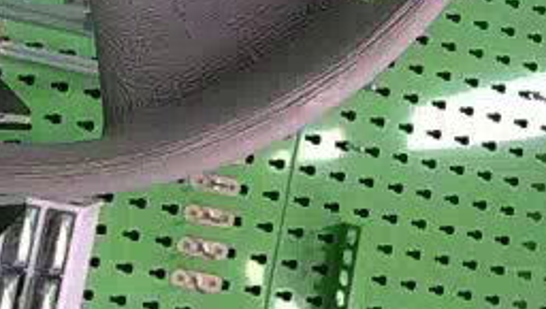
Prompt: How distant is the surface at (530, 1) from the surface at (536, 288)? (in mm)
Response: 459

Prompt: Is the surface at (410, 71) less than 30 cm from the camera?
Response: no

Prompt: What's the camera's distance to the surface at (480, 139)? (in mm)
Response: 763

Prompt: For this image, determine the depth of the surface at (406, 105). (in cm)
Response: 73.6

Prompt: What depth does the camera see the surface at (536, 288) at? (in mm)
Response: 772

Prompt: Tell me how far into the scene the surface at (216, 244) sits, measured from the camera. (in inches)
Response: 25.6

